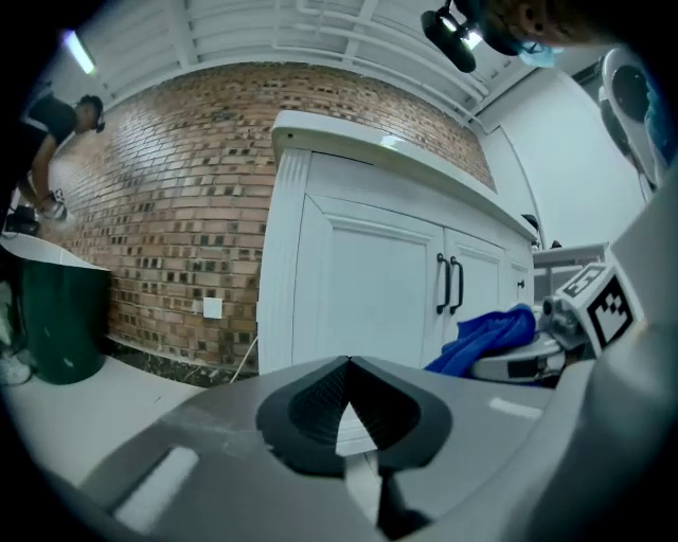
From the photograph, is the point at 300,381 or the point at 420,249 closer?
the point at 300,381

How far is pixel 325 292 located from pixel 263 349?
4.97 inches

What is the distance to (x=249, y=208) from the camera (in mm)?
630

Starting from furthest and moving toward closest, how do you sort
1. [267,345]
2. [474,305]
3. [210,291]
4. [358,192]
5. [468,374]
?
[210,291] > [474,305] > [358,192] > [267,345] > [468,374]

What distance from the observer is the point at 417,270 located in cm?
28.7

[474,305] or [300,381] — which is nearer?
[300,381]

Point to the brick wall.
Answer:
[159,212]

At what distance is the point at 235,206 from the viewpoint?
61.3cm

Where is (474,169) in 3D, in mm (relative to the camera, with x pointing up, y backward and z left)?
(1018, -1103, -1226)

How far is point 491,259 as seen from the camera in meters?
0.353

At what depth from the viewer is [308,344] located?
0.737ft

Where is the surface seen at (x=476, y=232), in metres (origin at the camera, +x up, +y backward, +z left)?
(0.115, -0.339, -0.340)

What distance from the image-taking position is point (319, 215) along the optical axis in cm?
23.8

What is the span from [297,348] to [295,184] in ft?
0.836

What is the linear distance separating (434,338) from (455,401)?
0.285 meters

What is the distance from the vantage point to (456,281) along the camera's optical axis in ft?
1.002

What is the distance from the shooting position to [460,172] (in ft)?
0.930

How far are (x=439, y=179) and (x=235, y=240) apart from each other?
755 millimetres
